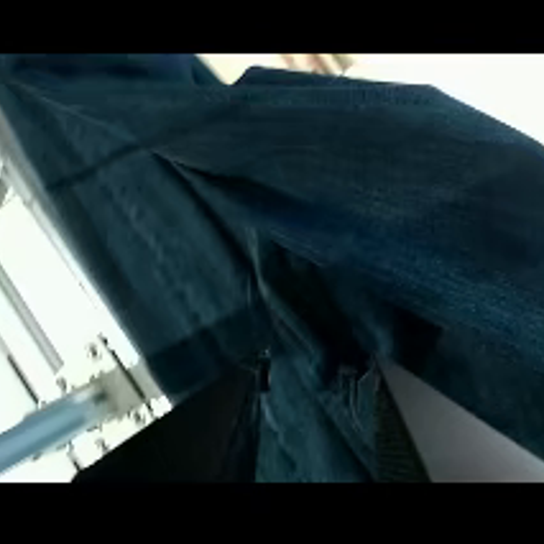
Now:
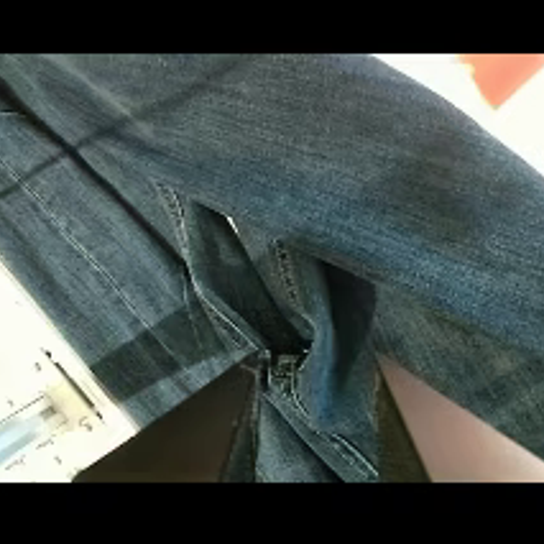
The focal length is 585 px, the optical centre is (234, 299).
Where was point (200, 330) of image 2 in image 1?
[260, 332]
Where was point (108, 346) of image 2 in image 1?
[165, 338]
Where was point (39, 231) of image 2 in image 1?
[110, 217]
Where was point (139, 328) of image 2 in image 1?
[198, 323]
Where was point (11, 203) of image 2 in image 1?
[86, 188]
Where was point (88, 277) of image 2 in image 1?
[152, 267]
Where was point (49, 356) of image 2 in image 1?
[106, 342]
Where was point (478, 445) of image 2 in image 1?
on the gripper
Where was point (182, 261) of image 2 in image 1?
[249, 262]
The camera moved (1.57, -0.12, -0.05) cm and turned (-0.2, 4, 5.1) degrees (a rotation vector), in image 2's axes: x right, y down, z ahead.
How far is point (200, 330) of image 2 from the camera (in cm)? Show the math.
Same point in image 1: (260, 332)
Lens distortion: small
With the camera's turn undone = (260, 332) rotated by (0.2, -4, -5.1) degrees = (222, 329)
Disparity in x = 222 - 200 = 22 px
Pixels from centre = 222 - 234 = -12 px
Depth = (focal length * move right - pixels from centre * move ahead) / disparity = (585 * 1.57 - (-12) * (-0.05)) / 22 = (918.45 - 0.6) / 22 = 917.85 / 22 = 41.7 cm
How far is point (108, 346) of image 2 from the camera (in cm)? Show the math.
Same point in image 1: (165, 338)
Lens distortion: small
With the camera's turn undone = (165, 338) rotated by (0.2, -4, -5.1) degrees = (127, 344)
Disparity in x = 127 - 108 = 19 px
Pixels from centre = 127 - 234 = -107 px
Depth = (focal length * move right - pixels from centre * move ahead) / disparity = (585 * 1.57 - (-107) * (-0.05)) / 19 = (918.45 - 5.35) / 19 = 913.1 / 19 = 48.1 cm
